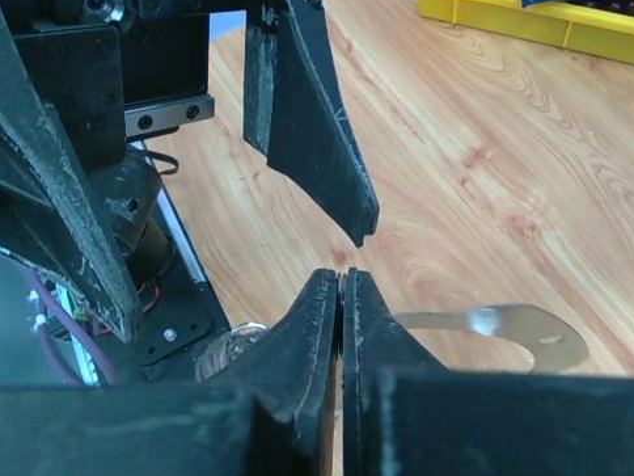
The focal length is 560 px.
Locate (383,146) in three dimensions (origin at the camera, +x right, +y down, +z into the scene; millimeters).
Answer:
(69, -94, 570)

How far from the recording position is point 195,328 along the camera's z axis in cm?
49.5

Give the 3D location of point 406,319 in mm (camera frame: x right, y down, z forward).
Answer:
(77, 69, 481)

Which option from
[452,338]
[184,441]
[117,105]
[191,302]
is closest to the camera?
[184,441]

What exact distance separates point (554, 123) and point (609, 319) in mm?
207

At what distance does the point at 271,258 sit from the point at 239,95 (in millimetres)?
215

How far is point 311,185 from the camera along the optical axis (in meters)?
0.198

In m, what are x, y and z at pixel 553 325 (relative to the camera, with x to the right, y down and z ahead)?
(0.196, 0.072, 0.459)

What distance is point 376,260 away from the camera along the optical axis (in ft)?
1.678

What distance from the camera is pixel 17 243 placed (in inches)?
6.32

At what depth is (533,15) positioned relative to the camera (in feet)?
1.867

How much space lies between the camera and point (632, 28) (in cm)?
52.1

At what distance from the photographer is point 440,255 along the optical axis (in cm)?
50.5

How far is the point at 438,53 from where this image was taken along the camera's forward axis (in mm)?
620

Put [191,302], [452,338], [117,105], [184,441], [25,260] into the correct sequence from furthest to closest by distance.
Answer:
[191,302]
[452,338]
[117,105]
[25,260]
[184,441]

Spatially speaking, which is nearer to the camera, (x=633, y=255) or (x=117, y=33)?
(x=117, y=33)

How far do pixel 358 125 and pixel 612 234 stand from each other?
26.7 cm

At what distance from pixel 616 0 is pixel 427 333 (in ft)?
1.276

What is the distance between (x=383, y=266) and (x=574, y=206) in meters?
0.185

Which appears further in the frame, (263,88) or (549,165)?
(549,165)

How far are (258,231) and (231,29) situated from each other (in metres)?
0.297

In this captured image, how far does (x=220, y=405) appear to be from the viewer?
0.035m

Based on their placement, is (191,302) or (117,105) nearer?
(117,105)
